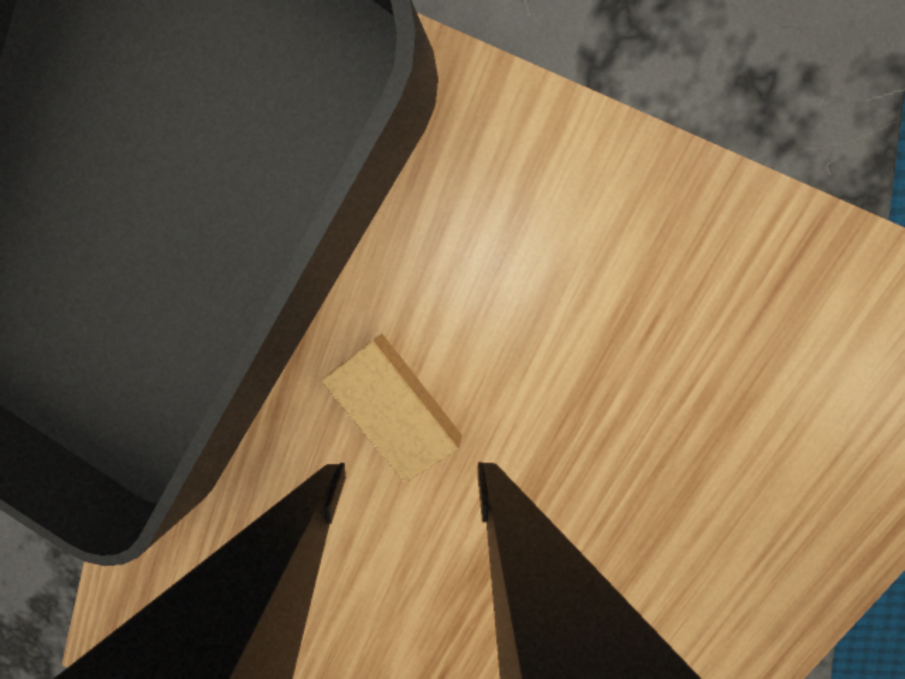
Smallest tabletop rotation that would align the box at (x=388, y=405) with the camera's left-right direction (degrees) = 53
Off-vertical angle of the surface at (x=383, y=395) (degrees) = 90
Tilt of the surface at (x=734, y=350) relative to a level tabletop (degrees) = 0
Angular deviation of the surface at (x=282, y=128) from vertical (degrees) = 90
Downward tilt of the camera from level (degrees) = 74
